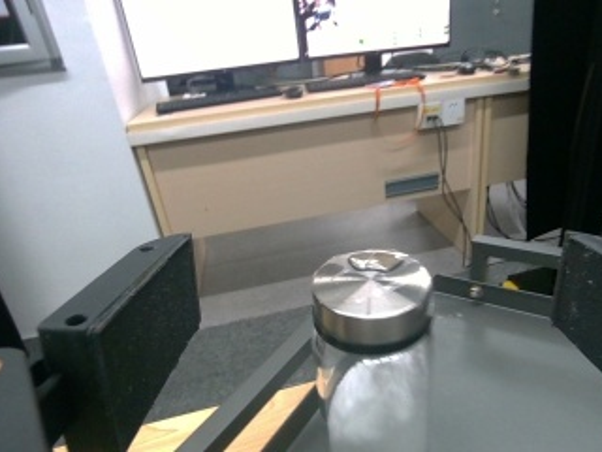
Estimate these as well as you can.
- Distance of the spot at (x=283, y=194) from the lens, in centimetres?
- 137.6 cm
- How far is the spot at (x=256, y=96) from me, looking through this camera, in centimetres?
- 145.0 cm
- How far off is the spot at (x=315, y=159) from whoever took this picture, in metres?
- 1.342 m
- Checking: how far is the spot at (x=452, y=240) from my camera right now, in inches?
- 71.2 in
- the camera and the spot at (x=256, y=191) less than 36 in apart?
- no
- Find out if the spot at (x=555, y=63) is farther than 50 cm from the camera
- yes
